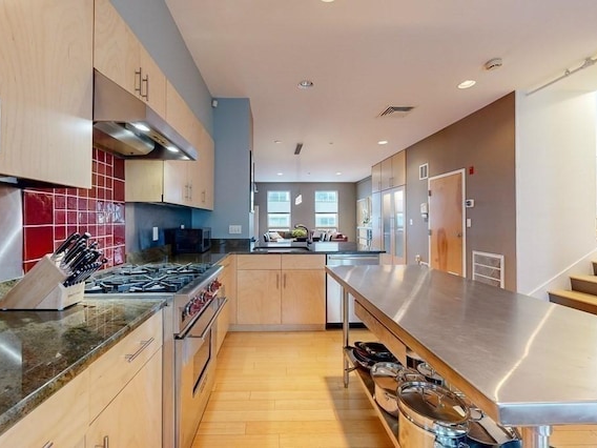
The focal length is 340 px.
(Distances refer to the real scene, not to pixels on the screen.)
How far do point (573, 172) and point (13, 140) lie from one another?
4.94 meters

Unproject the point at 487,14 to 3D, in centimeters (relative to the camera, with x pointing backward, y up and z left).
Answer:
(-239, 150, -135)

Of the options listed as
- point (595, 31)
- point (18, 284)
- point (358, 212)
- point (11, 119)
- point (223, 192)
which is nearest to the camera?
point (11, 119)

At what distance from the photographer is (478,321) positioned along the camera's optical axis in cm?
111

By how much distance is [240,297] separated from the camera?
11.7ft

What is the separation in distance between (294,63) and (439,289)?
2466mm

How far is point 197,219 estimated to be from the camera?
3963 mm

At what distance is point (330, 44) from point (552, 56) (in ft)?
6.68

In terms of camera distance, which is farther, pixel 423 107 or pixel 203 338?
pixel 423 107

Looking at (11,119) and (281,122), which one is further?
(281,122)

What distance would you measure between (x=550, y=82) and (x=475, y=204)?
164 cm

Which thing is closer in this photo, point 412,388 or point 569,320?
point 569,320

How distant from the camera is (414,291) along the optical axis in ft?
5.27

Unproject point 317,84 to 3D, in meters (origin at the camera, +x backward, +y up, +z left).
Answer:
(-3.63, 1.49, -0.21)

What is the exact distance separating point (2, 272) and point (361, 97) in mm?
3679

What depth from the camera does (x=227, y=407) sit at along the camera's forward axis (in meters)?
2.15

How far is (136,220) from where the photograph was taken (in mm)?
2555

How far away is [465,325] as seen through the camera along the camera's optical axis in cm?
107

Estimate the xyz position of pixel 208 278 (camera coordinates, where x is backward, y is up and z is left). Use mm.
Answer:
(-1970, -310, 515)

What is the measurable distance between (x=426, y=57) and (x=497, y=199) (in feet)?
6.85

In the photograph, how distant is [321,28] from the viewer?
2.60 metres

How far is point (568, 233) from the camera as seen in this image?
385 centimetres

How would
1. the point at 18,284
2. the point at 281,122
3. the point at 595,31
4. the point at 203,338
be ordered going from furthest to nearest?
the point at 281,122, the point at 595,31, the point at 203,338, the point at 18,284
